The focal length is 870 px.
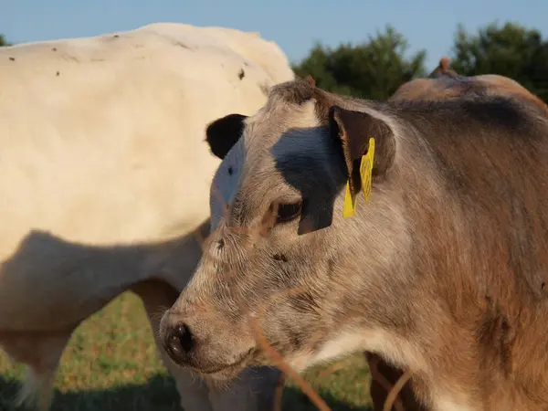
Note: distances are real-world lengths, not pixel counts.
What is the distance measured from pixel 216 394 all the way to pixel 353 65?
19356mm

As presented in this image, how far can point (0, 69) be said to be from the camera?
3.78 m

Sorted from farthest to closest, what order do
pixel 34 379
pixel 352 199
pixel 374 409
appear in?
pixel 34 379 > pixel 374 409 > pixel 352 199

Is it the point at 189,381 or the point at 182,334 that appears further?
the point at 189,381

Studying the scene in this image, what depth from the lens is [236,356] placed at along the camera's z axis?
262 cm

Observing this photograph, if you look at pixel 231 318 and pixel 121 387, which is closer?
pixel 231 318

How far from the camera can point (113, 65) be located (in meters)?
3.92

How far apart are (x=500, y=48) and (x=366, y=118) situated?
787 inches

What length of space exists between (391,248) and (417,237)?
0.11 m

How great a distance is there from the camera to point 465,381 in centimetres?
288

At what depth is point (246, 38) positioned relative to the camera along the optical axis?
15.1 ft

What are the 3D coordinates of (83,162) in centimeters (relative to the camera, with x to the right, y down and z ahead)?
(-81, -18, 368)

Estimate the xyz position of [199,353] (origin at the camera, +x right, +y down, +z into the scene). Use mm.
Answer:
(-221, 438, 2578)

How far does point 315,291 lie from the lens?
2.64 meters

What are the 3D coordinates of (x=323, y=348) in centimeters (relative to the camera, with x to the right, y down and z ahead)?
(16, 45, 273)

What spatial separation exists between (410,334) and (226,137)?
1018mm

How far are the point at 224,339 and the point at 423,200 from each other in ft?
2.56

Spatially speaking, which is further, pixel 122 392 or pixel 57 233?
pixel 122 392

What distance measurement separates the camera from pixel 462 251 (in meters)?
2.83

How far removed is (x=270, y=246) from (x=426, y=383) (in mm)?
758

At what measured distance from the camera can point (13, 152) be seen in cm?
361

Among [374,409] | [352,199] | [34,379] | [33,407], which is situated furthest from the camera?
[33,407]

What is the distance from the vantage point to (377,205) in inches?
106
